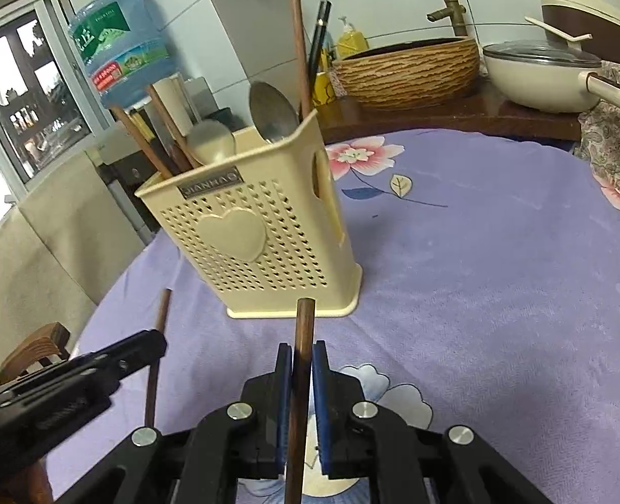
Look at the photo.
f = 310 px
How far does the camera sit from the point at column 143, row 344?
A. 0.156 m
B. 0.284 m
A
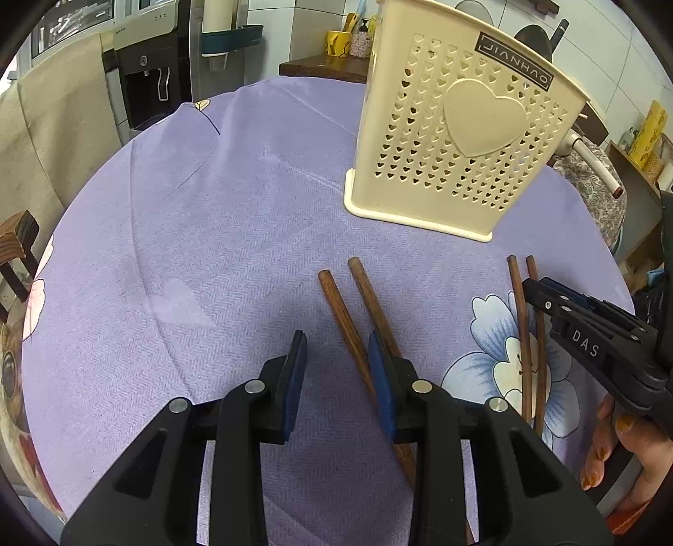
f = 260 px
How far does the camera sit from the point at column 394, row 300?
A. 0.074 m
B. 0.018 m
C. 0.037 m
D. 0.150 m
D
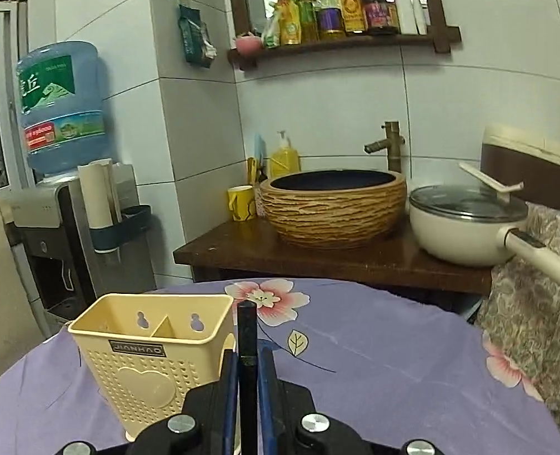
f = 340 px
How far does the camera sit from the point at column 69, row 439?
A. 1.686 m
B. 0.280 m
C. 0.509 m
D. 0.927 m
B
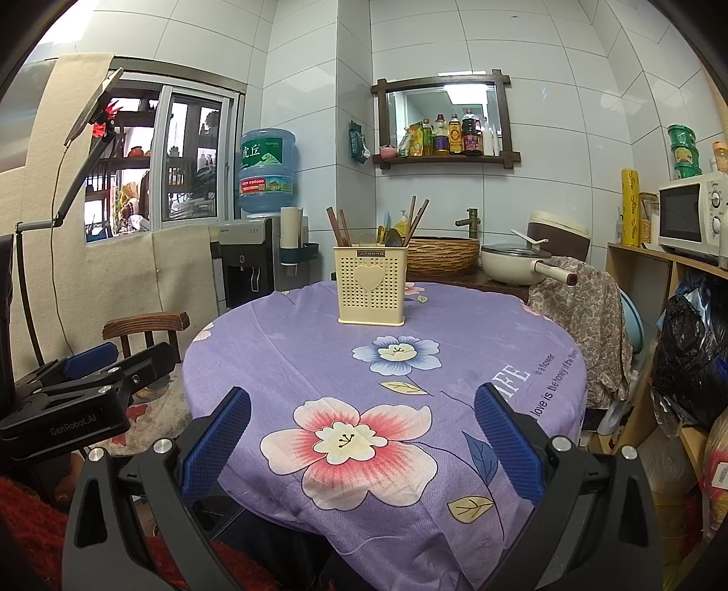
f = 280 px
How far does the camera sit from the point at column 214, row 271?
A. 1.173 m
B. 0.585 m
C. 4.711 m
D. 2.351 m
A
